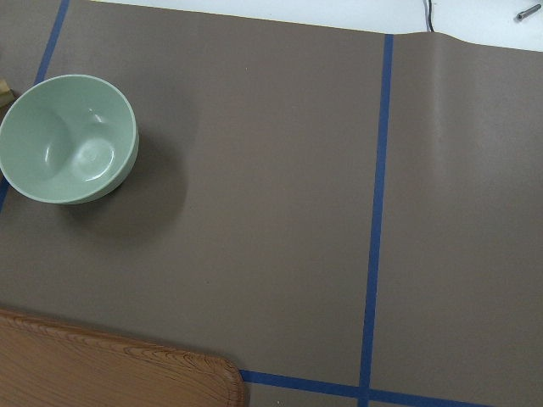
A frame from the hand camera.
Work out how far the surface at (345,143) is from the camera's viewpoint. 436 millimeters
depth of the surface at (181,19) 481 millimeters
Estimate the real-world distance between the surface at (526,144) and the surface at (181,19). 424 millimeters
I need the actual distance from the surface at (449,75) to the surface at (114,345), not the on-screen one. 460 millimeters
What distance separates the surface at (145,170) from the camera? 429 millimeters
